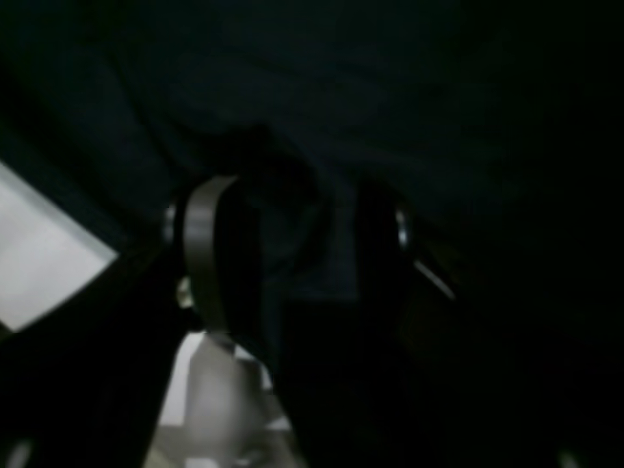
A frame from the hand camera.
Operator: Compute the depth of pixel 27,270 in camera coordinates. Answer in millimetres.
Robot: 166 mm
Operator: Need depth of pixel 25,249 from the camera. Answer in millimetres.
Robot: 165 mm
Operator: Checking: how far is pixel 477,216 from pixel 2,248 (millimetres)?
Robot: 220 mm
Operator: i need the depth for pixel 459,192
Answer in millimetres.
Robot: 151 mm
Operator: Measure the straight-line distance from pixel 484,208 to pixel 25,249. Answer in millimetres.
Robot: 211 mm
